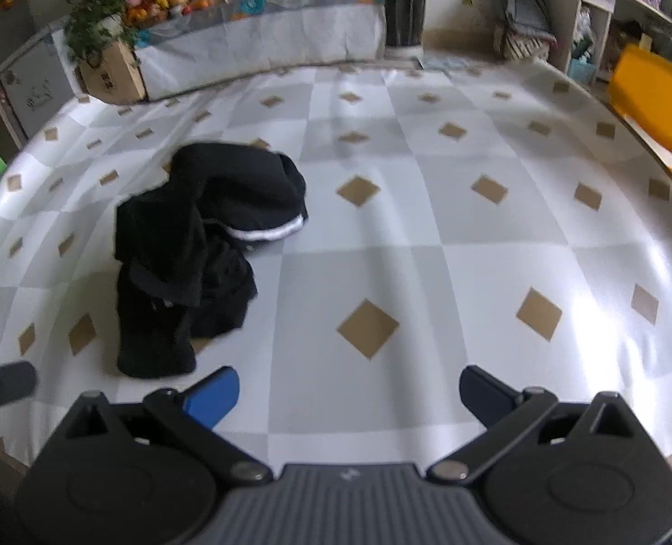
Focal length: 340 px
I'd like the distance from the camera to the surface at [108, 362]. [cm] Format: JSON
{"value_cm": 30.2}

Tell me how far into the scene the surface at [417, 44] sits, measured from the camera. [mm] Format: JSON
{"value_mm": 1442}

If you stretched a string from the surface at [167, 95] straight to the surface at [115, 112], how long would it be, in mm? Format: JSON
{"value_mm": 800}

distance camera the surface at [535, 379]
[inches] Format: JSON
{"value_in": 10.0}

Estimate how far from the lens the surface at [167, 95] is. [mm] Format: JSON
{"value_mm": 1445}

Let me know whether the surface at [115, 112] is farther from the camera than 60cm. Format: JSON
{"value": true}

